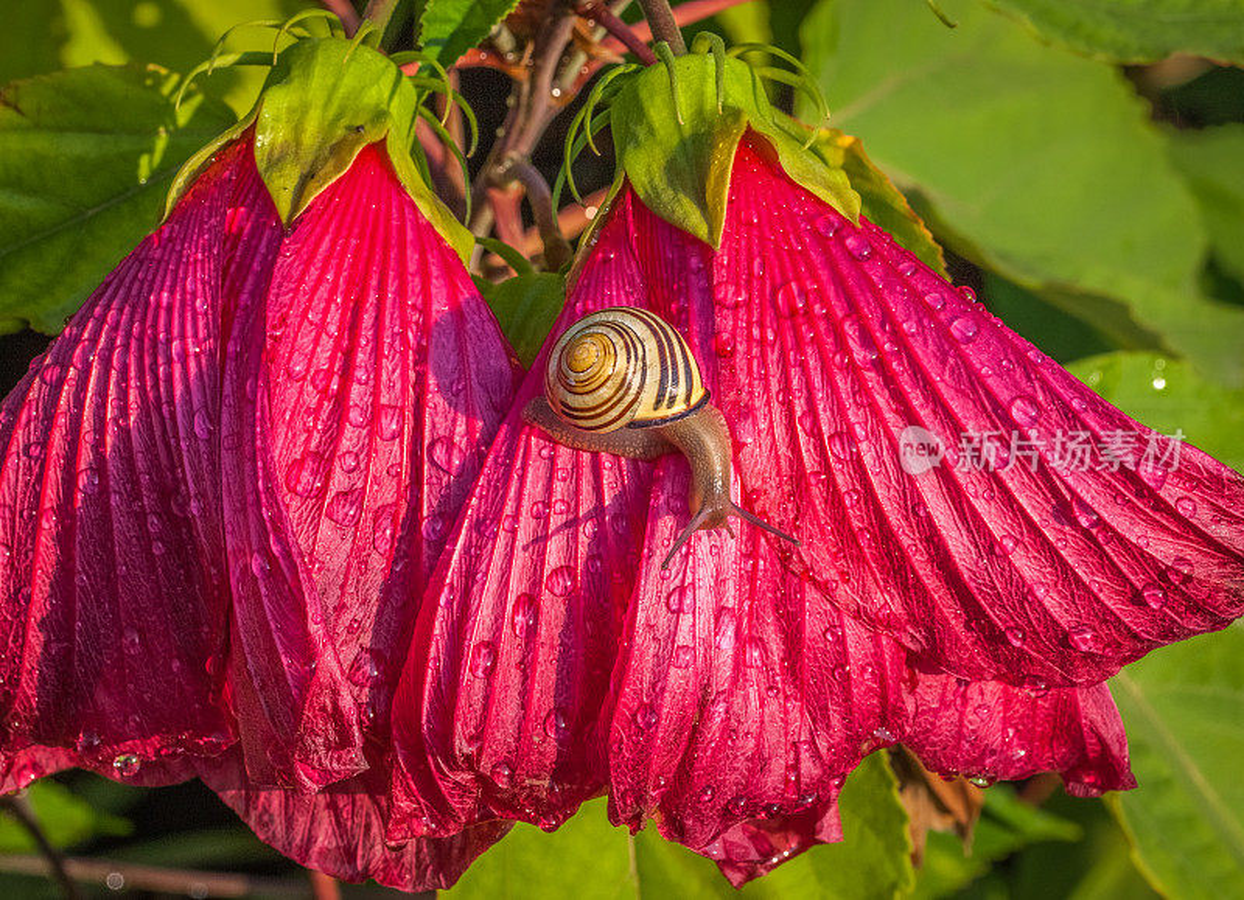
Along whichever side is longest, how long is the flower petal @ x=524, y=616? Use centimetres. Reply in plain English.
Along its longest axis, the flower petal @ x=524, y=616 measures 8.1 centimeters.
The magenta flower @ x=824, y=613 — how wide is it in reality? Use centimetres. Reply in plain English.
Width-wise, the magenta flower @ x=824, y=613 comes in at 10.5 centimeters.
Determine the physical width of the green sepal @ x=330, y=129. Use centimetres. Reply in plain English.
The real width of the green sepal @ x=330, y=129 is roughly 2.3 centimeters.
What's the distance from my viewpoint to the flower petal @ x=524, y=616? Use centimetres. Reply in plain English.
As far as I can tell, the flower petal @ x=524, y=616 is 21.1 centimeters from the camera.
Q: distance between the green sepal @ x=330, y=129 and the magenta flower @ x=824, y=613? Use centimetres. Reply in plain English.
A string stretched from the green sepal @ x=330, y=129 to the magenta flower @ x=824, y=613 would measure 9.4 centimeters.
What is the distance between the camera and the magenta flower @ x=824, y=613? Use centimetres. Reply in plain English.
Along the camera's viewing axis, the magenta flower @ x=824, y=613 is 21.3 centimeters out.
